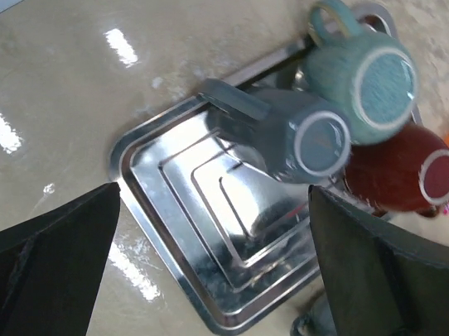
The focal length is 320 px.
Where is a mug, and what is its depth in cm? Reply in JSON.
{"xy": [360, 70], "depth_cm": 26.7}
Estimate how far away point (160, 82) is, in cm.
29.6
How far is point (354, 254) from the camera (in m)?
0.10
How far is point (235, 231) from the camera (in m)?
0.35
